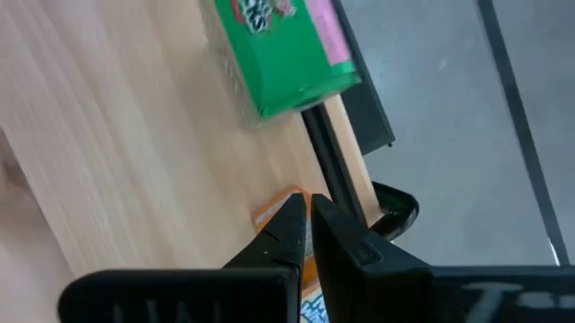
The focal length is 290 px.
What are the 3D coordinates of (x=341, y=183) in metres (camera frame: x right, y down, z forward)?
(0.050, 0.022, 0.264)

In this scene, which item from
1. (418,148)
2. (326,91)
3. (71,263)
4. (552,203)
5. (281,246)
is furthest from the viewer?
(552,203)

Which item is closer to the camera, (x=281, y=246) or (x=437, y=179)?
(x=281, y=246)

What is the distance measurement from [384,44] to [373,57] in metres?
0.07

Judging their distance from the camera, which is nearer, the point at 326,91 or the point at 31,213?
the point at 326,91

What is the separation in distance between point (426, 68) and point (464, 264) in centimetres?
88.1

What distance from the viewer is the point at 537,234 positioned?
53.48 inches

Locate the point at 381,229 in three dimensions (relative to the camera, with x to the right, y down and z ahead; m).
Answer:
(0.085, 0.063, 0.261)

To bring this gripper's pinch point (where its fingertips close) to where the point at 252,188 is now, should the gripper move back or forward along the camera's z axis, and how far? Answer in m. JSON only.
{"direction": "forward", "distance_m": 0.116}

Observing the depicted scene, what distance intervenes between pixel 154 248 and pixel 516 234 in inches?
64.53

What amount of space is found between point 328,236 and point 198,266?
6.88 inches

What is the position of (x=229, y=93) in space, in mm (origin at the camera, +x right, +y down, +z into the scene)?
(-43, -49, 218)

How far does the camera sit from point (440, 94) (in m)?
1.23

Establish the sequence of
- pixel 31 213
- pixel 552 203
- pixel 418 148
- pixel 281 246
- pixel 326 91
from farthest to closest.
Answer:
1. pixel 552 203
2. pixel 418 148
3. pixel 31 213
4. pixel 326 91
5. pixel 281 246

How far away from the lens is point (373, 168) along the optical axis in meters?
1.19

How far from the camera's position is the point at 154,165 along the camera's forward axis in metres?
0.21

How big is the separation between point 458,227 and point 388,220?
1241mm

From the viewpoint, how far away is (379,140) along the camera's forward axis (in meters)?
0.66

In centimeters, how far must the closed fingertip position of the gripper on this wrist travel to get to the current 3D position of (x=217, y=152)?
12.8

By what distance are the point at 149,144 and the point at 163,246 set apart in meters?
0.08

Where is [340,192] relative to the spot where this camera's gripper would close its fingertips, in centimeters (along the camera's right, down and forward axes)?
(3.7, 1.1, 15.2)

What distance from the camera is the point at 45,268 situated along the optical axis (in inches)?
9.54

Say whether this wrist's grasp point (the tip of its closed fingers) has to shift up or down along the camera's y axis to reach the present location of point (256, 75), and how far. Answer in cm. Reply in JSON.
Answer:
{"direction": "up", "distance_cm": 4.8}

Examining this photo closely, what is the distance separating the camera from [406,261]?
0.06 metres

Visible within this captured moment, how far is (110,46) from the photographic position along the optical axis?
0.664 feet

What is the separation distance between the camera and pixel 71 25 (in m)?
0.20
